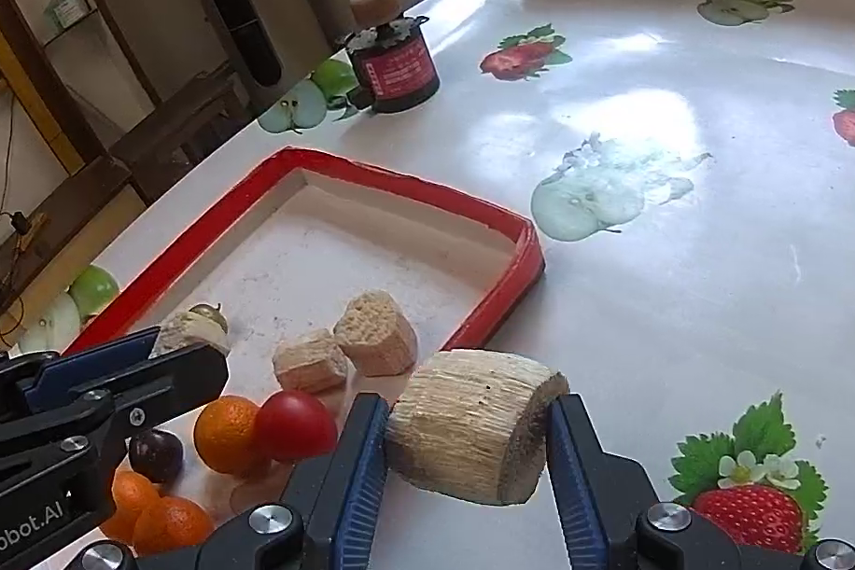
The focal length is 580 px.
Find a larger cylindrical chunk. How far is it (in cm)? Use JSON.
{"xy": [467, 434], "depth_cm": 11.1}
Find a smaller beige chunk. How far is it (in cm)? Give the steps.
Position in the image: (373, 333)
Opposite edges: (349, 358), (404, 316)
Apparent size = sqrt((404 - 349)^2 + (358 - 316)^2) = 69 px
Physical size: about 2.9 cm
Distance = focal length * physical size / apparent size = 580 * 2.9 / 69 = 24.4 cm
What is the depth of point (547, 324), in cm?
24.5
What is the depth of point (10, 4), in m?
1.295
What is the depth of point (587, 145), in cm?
32.5
